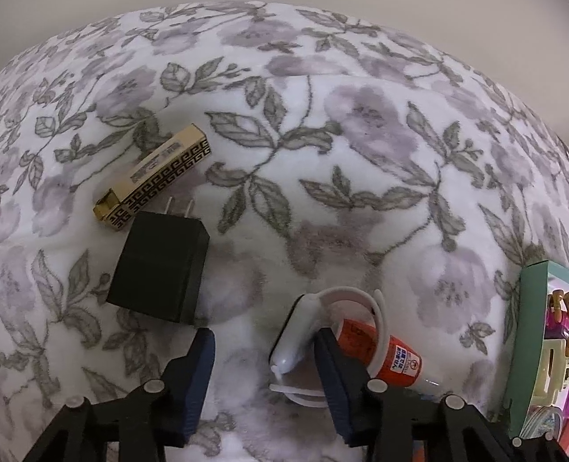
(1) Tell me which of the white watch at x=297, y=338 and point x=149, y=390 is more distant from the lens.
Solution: the white watch at x=297, y=338
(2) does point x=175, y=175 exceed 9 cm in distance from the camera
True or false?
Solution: true
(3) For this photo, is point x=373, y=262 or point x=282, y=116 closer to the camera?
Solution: point x=373, y=262
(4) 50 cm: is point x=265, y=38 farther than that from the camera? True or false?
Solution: false
